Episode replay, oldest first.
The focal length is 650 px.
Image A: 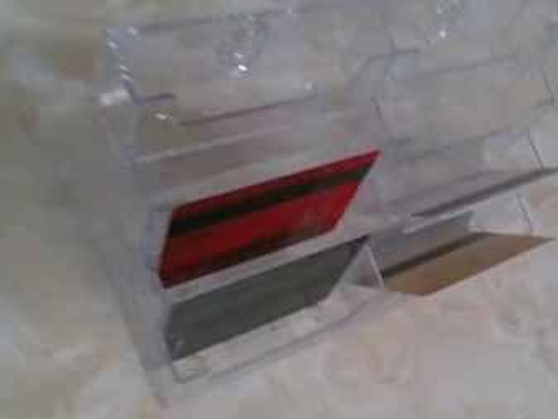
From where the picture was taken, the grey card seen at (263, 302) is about 254 mm away.
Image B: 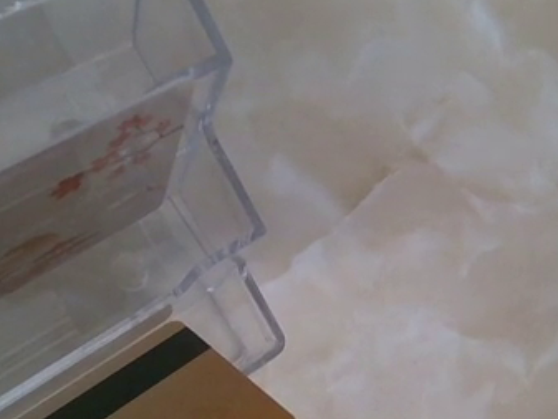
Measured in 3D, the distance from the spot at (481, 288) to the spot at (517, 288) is 14 mm.
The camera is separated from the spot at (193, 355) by 140 mm.
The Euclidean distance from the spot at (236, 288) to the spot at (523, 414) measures 99 mm.
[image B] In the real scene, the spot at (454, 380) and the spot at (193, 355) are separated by 85 mm, point to point.
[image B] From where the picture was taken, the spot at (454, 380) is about 185 mm away.
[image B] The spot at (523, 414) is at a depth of 192 mm.
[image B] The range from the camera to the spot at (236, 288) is 166 mm.
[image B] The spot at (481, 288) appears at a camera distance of 193 mm.
